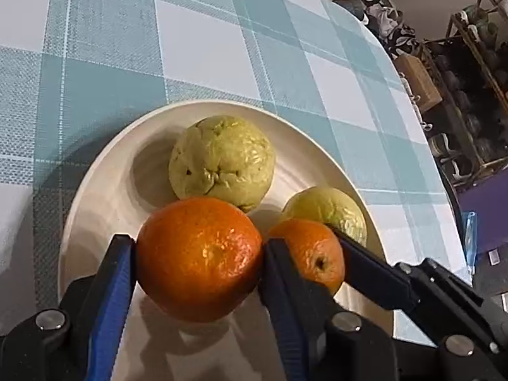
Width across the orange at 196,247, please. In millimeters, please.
38
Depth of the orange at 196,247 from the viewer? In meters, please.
0.11
